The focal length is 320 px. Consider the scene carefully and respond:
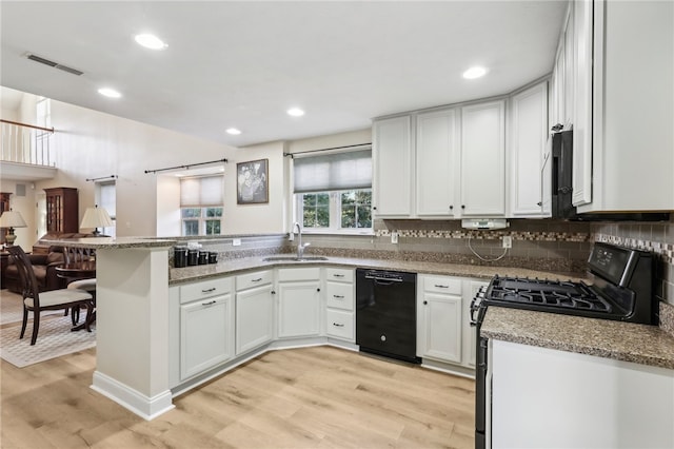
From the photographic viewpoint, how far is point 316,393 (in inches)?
95.9

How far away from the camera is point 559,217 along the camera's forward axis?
161 cm

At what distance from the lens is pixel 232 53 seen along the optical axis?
2131 millimetres

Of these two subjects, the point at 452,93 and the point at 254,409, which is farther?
the point at 452,93

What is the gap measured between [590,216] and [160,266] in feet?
8.13

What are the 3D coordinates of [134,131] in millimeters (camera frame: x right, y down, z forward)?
(-3856, -1773, 6164)

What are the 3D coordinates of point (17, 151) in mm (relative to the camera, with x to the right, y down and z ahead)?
(-7554, -1730, 7660)

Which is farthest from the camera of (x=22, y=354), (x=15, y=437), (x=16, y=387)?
(x=22, y=354)

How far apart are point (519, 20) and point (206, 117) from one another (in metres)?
2.88

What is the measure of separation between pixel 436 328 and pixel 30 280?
4186 mm

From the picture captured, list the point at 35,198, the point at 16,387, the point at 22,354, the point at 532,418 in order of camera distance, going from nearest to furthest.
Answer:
the point at 532,418, the point at 16,387, the point at 22,354, the point at 35,198

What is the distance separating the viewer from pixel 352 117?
343 cm

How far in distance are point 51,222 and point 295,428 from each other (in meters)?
8.99

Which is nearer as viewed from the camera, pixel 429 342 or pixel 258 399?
pixel 258 399

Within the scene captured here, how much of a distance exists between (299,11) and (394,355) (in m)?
2.76

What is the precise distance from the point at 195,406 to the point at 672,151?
281 cm

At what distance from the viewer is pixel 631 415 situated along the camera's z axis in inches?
42.3

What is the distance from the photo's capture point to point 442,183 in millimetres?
3102

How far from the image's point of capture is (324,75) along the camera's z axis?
2.46 m

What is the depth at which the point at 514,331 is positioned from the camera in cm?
126

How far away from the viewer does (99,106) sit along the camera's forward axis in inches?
120

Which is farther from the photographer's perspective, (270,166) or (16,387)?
(270,166)

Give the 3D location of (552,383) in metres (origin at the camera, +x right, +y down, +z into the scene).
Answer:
(0.78, 0.58, 1.18)
